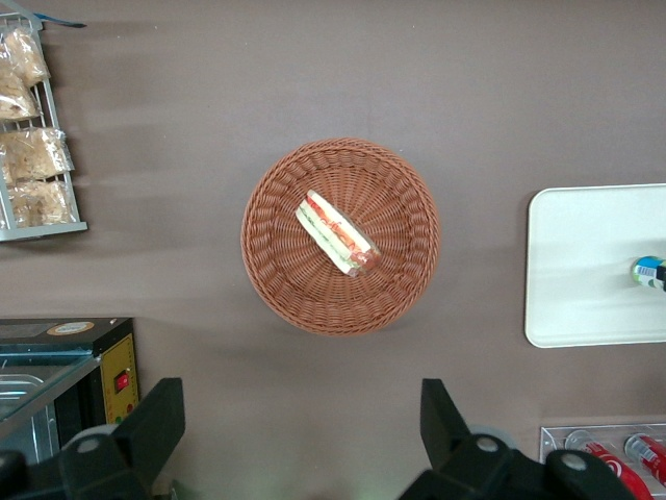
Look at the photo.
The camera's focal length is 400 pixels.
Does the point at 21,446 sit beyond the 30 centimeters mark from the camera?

yes

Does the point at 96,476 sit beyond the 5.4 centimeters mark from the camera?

yes

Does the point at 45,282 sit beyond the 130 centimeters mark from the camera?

no

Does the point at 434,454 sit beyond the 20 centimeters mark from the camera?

no

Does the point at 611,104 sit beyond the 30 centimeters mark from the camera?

yes

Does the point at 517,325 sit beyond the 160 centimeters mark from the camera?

no

